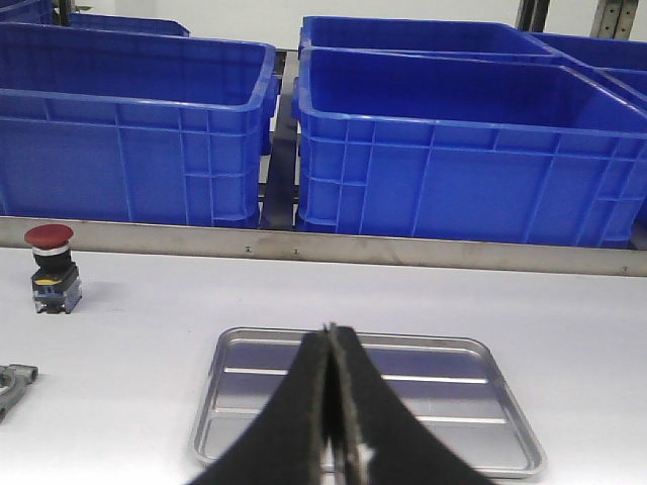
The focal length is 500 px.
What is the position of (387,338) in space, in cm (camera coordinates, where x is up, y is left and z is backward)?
(-9.8, -6.1, -45.3)

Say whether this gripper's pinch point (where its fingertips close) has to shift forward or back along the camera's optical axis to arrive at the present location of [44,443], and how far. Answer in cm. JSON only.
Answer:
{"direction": "forward", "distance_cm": 21.4}

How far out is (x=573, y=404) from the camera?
403 mm

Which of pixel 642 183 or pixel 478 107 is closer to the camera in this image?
pixel 642 183

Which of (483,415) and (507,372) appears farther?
(507,372)

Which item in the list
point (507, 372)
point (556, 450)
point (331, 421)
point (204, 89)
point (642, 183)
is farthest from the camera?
point (204, 89)

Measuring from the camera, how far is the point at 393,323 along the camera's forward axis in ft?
1.603

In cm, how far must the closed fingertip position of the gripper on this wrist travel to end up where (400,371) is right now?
32.3

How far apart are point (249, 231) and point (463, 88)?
461 mm

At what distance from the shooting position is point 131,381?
390mm

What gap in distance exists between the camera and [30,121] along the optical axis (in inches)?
20.33

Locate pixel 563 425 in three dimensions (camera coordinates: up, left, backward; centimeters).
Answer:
(-14.8, -18.4, -38.1)

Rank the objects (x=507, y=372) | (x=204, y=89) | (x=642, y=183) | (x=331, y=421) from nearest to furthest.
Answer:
(x=331, y=421) < (x=507, y=372) < (x=642, y=183) < (x=204, y=89)

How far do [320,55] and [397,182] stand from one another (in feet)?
1.078

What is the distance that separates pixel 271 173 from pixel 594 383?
475 millimetres

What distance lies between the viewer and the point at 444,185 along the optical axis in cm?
56.6

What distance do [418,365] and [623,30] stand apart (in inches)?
56.51

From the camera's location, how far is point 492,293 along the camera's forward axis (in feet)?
1.823

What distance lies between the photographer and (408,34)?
1087 millimetres

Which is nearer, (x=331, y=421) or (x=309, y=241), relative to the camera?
(x=331, y=421)

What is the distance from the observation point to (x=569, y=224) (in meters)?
0.594

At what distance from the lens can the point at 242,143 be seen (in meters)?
0.536

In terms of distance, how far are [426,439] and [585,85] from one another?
79.3 centimetres

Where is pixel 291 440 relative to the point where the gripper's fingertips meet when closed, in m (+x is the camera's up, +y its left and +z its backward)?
(0.002, 0.007, 0.045)

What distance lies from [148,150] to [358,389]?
50.4 centimetres

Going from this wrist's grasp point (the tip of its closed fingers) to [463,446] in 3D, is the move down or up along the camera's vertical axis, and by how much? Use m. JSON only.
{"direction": "down", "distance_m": 0.119}

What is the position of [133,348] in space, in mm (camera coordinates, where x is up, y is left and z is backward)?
(-100, 159, -428)
